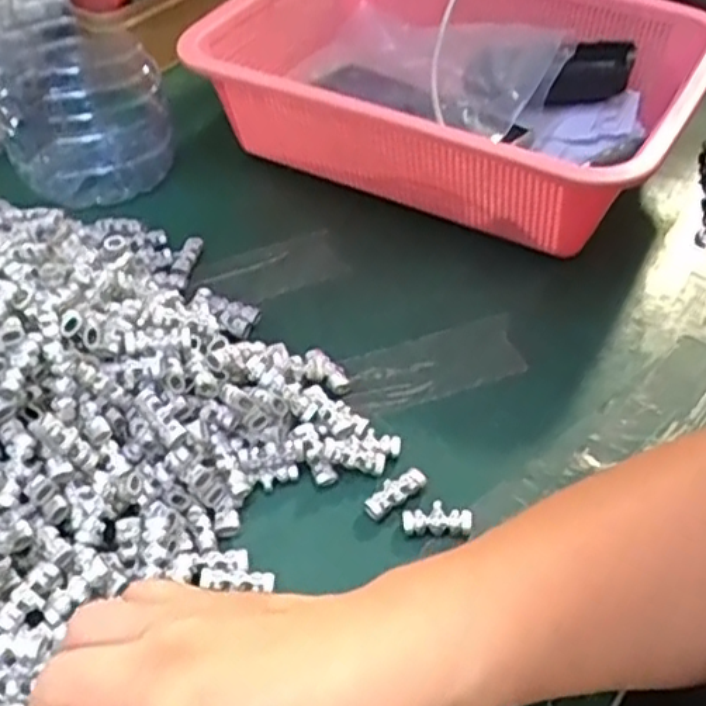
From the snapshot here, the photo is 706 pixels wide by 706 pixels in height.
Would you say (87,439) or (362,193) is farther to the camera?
(362,193)

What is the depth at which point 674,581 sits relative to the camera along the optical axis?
0.905 feet

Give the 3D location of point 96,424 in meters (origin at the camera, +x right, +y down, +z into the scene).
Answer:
(-0.111, 0.031, 0.360)

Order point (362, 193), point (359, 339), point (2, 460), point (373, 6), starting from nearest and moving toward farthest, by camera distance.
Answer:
point (2, 460) → point (359, 339) → point (362, 193) → point (373, 6)

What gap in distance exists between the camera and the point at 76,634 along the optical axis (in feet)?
0.887

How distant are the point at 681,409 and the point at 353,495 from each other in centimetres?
17.3

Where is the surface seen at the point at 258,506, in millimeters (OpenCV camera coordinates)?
(-43, 69, 373)

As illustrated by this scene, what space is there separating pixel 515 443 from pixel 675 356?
0.109m

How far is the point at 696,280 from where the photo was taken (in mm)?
476

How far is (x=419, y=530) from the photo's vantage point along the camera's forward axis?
360 mm

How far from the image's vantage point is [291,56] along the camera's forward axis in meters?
0.586

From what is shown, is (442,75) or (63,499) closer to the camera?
(63,499)

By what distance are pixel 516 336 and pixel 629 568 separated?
0.188 metres

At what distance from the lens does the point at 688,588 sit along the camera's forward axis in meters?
0.276

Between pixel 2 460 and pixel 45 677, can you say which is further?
pixel 2 460

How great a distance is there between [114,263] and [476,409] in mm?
208

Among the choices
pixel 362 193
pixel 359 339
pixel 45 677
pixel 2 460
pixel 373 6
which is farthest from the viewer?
pixel 373 6

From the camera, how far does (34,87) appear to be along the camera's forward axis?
48.7 cm

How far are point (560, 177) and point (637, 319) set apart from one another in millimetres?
97

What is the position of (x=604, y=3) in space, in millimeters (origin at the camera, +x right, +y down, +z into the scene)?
(171, -237, 564)

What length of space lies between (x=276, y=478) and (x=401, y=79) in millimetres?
322

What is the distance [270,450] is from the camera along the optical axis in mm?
373

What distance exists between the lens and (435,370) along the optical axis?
1.399ft
